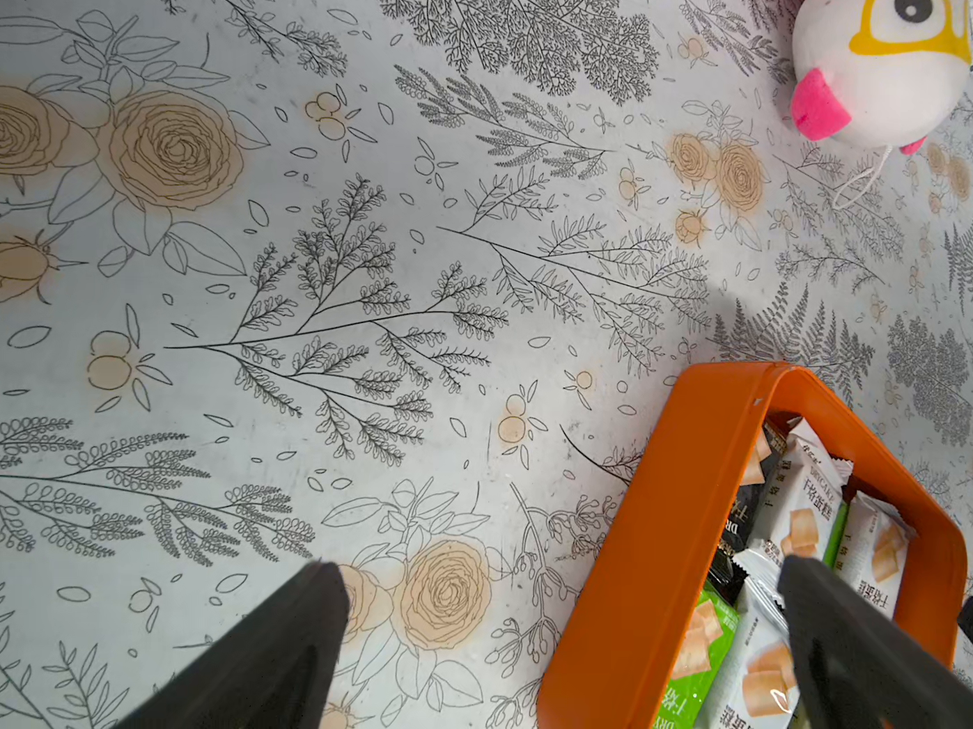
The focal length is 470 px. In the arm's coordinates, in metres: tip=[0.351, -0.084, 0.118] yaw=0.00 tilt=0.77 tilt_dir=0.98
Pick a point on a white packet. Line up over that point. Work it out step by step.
White packet: pixel (872, 556)
Spot straight below the gripper: (426, 484)
Offset right in the image ≈ 0.236 m
Offset up in the image ≈ -0.051 m
Image right, in the arm's axes = (cos(yaw), sin(yaw)) = (cos(0.00), sin(0.00)) = (1.000, 0.000)
Image up, in the arm's axes = (-sin(yaw), cos(yaw)) = (0.000, 1.000)
Move = offset right × image right + offset up × image up = 0.236 × (1.000, 0.000) + (-0.051) × (0.000, 1.000) = (0.236, -0.051) m
New position = tip + move = (0.351, -0.084) + (0.236, -0.051) = (0.587, -0.135) m
Distance to move = √(0.236² + (-0.051)²) = 0.241 m
Lined up already (within 0.02 m)? 0.241 ≥ 0.02, so no
